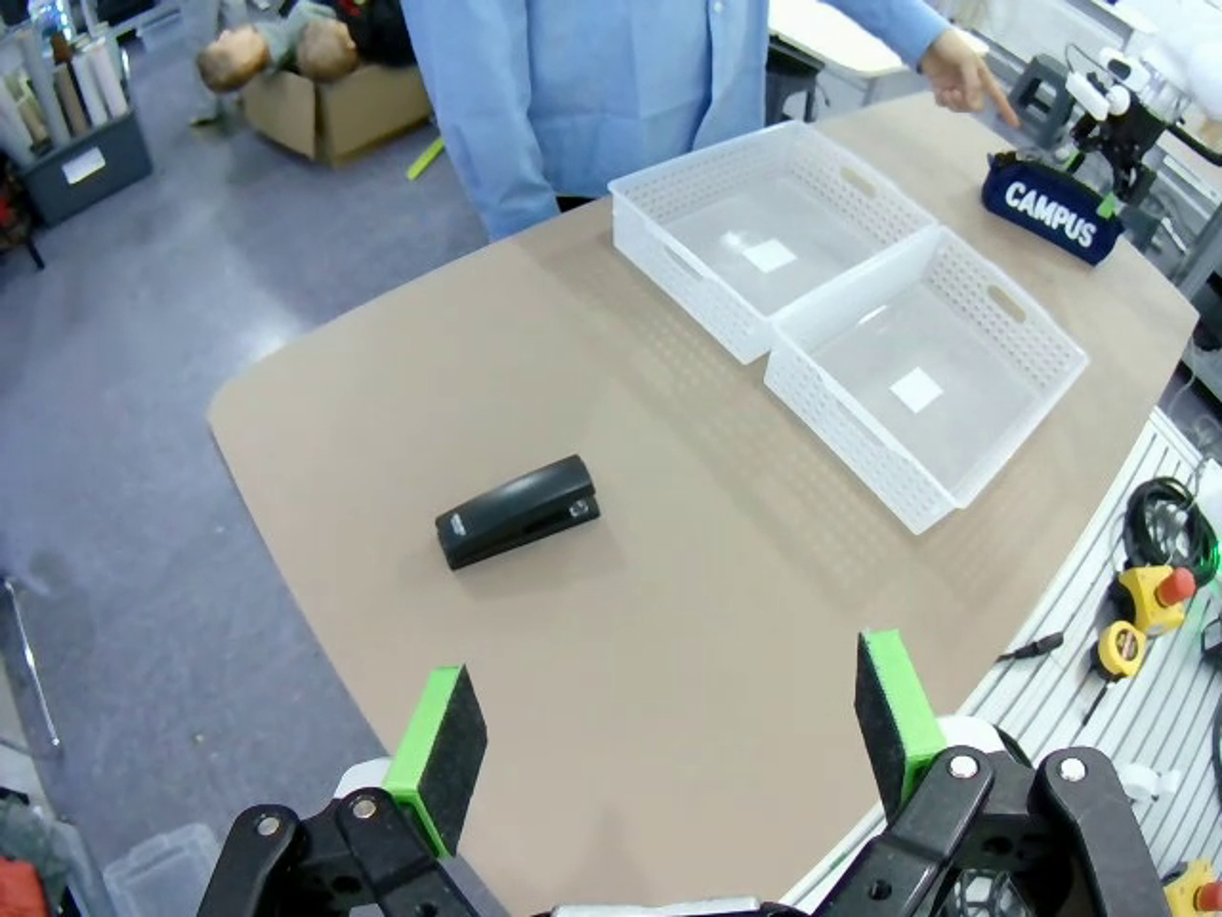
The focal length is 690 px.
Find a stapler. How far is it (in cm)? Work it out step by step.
Pixel: (518, 509)
Opposite edges: (440, 541), (592, 483)
Apparent size = sqrt((592 - 440)**2 + (541 - 483)**2) = 163 px
Real size ~ 11.4 cm
Distance = focal length * real size / apparent size = 690 * 11.4 / 163 = 48.3 cm
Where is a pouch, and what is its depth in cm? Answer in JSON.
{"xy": [1051, 209], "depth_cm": 77.7}
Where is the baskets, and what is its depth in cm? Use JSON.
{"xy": [850, 440], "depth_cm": 54.5}
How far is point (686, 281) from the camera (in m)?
0.607
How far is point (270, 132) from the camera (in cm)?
209.3
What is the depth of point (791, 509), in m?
0.548
